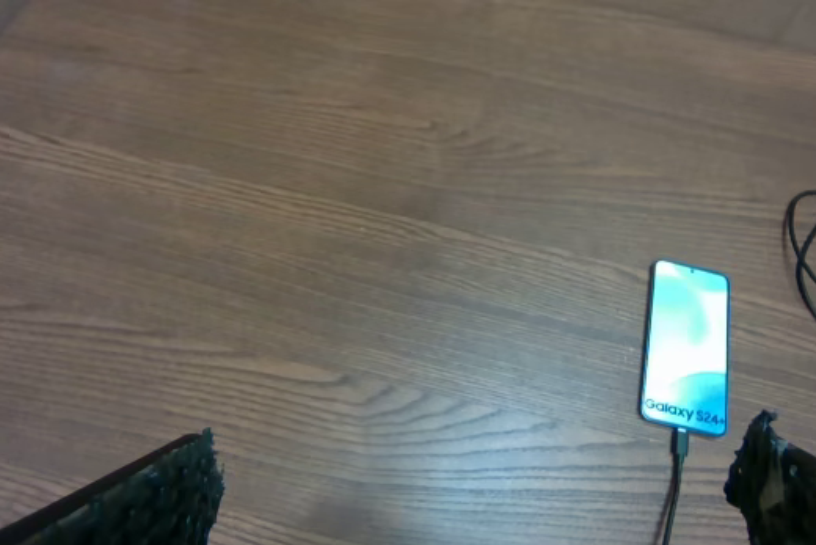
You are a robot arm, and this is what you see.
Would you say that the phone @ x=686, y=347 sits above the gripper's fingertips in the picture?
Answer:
yes
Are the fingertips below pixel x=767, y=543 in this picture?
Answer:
no
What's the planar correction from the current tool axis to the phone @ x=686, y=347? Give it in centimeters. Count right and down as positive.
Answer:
+20.4, +18.4
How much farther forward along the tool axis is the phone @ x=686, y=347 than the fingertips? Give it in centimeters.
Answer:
32.0
